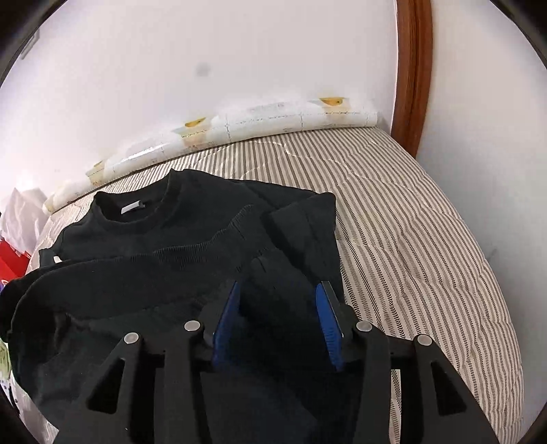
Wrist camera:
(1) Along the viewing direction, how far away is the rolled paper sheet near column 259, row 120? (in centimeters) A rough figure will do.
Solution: About 32 centimeters from the camera.
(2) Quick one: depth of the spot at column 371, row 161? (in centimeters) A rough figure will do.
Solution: It's roughly 29 centimeters from the lens.
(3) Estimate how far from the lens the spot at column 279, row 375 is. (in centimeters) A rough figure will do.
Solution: Roughly 11 centimeters.
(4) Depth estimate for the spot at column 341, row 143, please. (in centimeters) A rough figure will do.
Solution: The depth is 32 centimeters.
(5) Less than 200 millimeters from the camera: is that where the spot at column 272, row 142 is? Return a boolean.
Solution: false
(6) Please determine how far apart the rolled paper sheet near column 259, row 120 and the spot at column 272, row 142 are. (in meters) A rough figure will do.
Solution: Somewhere around 0.05 meters.
